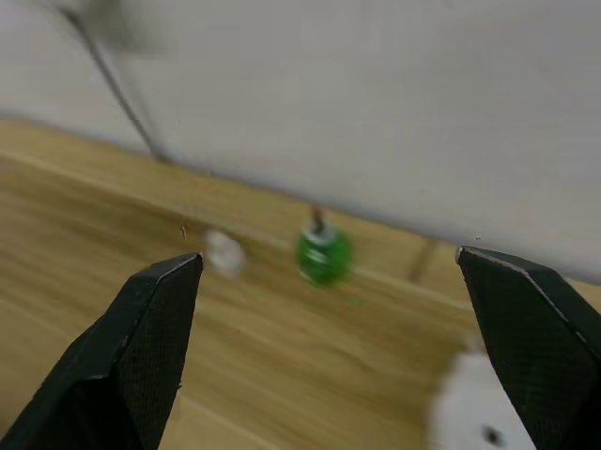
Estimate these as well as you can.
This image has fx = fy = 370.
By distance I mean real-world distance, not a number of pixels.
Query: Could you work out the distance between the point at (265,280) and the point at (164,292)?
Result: 25.6 cm
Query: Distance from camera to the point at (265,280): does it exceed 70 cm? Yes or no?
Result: no
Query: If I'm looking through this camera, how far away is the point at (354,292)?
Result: 31.3 cm
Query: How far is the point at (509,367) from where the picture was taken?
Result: 7.9 cm
